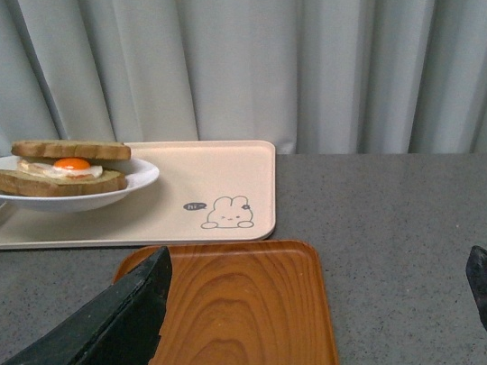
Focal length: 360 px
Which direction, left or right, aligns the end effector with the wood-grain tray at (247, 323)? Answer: left
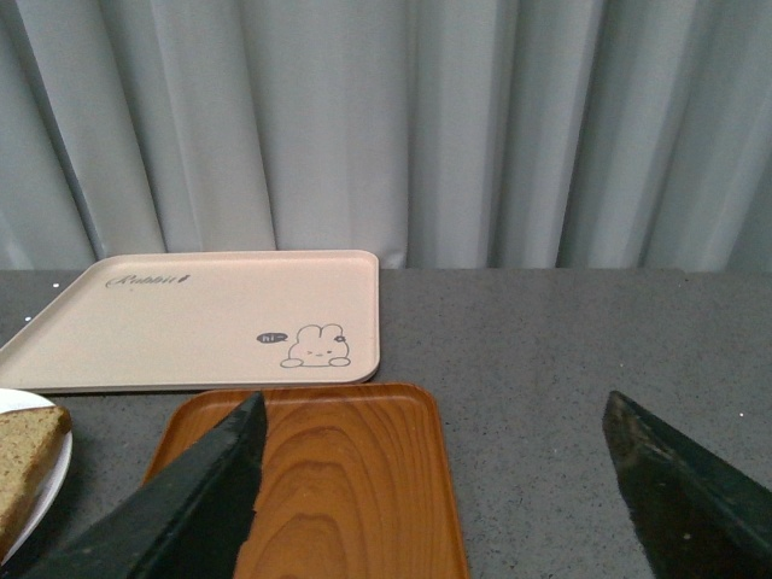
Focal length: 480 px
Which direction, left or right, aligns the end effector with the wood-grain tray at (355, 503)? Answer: left
